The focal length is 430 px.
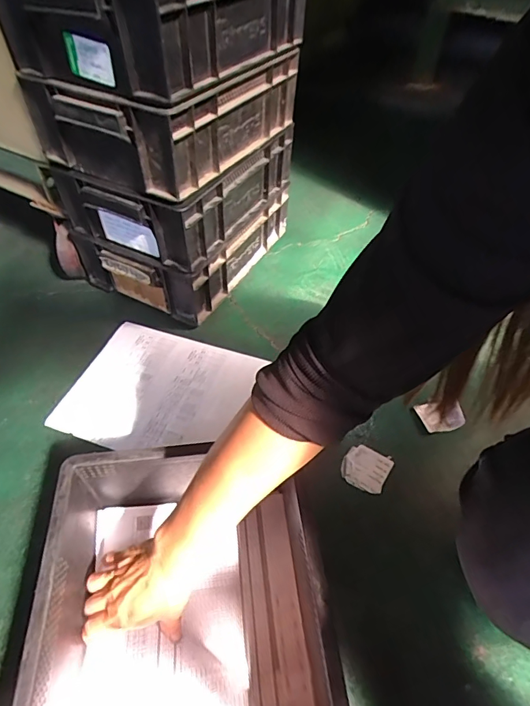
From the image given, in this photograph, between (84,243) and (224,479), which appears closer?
(224,479)

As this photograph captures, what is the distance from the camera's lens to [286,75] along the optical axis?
0.688 meters

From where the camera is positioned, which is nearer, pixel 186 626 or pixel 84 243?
pixel 186 626

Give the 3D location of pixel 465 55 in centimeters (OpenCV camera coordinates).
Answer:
(69.2, -102.8, 148.7)

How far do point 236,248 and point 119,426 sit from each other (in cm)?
35.4

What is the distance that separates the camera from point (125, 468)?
18.13 inches

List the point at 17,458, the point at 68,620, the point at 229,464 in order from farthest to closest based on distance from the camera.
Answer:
1. the point at 17,458
2. the point at 68,620
3. the point at 229,464

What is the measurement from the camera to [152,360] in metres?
0.682

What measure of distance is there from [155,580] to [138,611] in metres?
0.032

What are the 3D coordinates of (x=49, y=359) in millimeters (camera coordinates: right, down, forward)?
(-342, 10, 685)

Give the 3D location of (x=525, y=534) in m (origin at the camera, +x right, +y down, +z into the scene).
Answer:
(0.126, 0.088, 0.209)

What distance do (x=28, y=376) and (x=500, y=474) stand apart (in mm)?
645

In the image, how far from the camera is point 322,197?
104.2cm

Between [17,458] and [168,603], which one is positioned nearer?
[168,603]

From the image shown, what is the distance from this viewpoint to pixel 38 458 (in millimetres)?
578

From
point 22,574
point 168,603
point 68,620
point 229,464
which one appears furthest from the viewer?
point 22,574

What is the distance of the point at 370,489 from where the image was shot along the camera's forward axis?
1.813 feet

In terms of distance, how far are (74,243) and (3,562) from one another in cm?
49.0

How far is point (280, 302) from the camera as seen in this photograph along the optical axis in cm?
78.6

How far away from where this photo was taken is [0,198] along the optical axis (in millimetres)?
889

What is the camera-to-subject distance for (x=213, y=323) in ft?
2.389

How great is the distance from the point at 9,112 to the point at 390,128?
1400 millimetres

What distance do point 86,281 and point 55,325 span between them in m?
0.110
